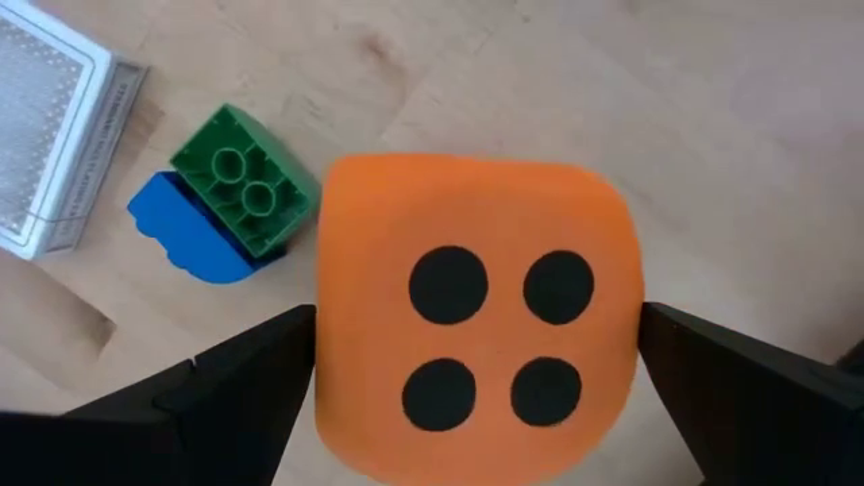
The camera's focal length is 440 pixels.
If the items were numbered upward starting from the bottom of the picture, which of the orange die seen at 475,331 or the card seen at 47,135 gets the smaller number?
The orange die.
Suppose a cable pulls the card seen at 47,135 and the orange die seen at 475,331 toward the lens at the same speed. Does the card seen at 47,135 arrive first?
No.
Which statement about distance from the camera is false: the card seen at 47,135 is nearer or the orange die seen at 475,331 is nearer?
The card is nearer.
